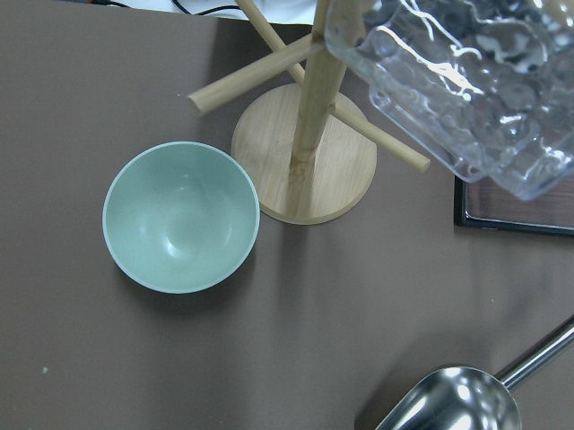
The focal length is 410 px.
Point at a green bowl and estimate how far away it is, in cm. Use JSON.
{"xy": [180, 219], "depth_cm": 40.5}
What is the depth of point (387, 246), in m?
0.420
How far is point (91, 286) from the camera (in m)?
0.399
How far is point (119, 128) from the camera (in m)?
0.428
